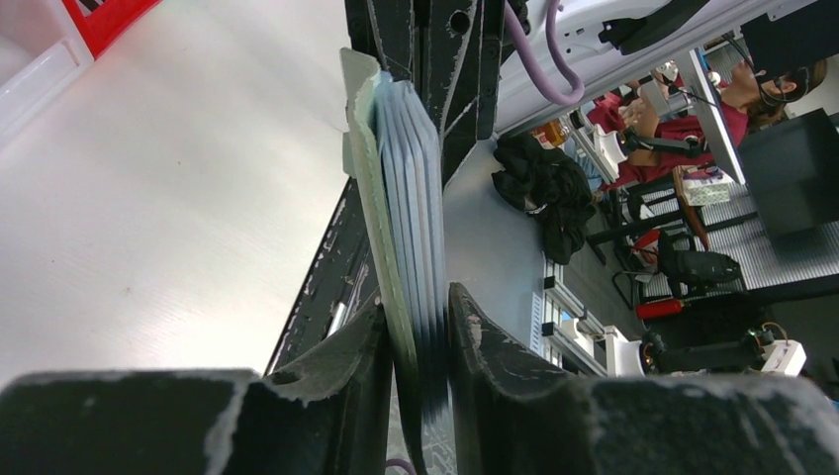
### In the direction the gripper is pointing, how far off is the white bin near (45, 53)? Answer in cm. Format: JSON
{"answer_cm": 23.9}

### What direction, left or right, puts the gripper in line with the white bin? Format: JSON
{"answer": "left"}

